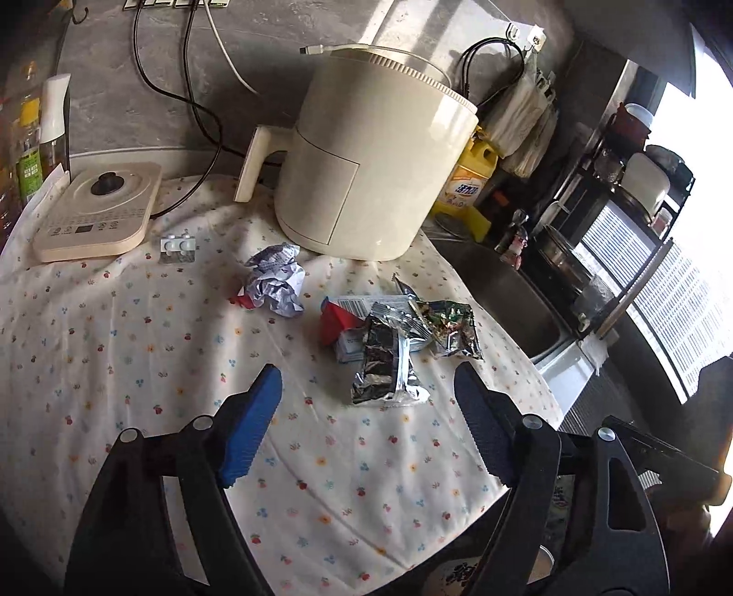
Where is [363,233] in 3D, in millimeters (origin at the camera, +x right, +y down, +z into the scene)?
(-3, -75, 343)

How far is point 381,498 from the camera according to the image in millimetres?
176

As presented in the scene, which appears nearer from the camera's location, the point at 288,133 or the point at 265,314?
the point at 265,314

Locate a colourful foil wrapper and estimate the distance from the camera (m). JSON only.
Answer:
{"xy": [451, 328], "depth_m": 0.308}

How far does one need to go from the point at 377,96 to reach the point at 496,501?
0.422 metres

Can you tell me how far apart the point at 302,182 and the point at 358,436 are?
10.67 inches

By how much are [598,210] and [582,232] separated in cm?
9.7

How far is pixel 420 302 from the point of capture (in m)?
0.325

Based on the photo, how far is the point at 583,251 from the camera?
720 mm

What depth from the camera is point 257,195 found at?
1.276 ft

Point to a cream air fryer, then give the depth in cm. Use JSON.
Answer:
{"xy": [367, 170], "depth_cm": 28.2}

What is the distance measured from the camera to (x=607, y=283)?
0.650m

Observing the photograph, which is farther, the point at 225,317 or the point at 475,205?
the point at 475,205

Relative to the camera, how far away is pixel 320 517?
0.151 meters

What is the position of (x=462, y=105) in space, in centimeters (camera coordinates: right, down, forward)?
(10.7, -20.8, 24.8)

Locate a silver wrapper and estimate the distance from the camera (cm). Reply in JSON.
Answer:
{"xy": [385, 367], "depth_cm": 23.5}

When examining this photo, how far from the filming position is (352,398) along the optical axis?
0.224 m

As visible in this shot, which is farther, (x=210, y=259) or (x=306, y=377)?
(x=210, y=259)

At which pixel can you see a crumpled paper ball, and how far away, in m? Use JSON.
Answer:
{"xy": [275, 287], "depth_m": 0.249}

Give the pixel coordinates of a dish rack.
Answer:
[627, 205]

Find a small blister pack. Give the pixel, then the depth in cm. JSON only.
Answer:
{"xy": [179, 245], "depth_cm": 25.1}

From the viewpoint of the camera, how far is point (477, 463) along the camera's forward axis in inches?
8.79

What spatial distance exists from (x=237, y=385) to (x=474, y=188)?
2.141 feet
